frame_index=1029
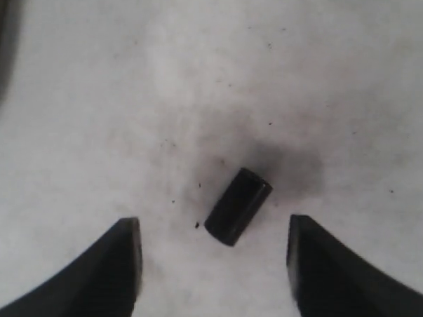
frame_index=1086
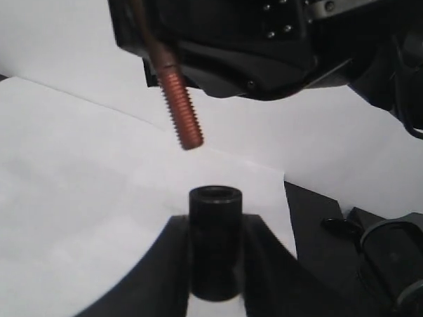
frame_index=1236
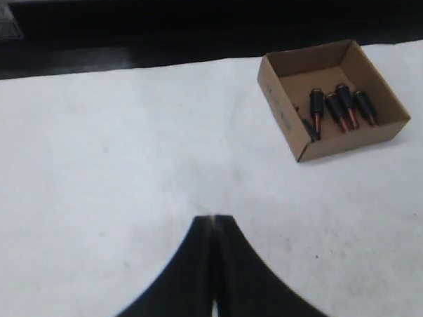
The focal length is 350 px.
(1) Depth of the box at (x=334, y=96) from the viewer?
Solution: 58.5 cm.
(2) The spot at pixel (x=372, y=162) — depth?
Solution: 52.3 cm.
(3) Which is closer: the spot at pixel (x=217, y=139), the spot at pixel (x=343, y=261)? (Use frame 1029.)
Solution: The spot at pixel (x=343, y=261).
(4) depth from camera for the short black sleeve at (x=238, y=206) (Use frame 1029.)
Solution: 15.4 cm.
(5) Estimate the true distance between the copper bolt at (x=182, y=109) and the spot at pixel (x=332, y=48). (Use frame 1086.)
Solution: 9.5 cm.
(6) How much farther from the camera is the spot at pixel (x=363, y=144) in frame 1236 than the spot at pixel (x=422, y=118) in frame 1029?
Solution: 37.8 cm.
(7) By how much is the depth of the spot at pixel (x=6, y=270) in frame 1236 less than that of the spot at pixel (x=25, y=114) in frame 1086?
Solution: 18.5 cm.
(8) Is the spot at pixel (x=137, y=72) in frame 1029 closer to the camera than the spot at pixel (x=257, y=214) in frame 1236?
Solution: Yes.
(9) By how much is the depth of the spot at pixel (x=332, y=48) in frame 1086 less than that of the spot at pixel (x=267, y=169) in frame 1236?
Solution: 32.5 cm.
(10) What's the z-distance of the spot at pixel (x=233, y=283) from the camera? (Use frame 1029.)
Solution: 17.2 cm.
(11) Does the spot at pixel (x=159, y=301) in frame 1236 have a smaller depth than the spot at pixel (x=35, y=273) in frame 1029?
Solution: Yes.
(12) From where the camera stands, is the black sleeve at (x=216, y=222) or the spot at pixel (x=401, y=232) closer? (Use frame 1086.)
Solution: The black sleeve at (x=216, y=222).
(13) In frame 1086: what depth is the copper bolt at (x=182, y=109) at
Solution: 12.9 cm.
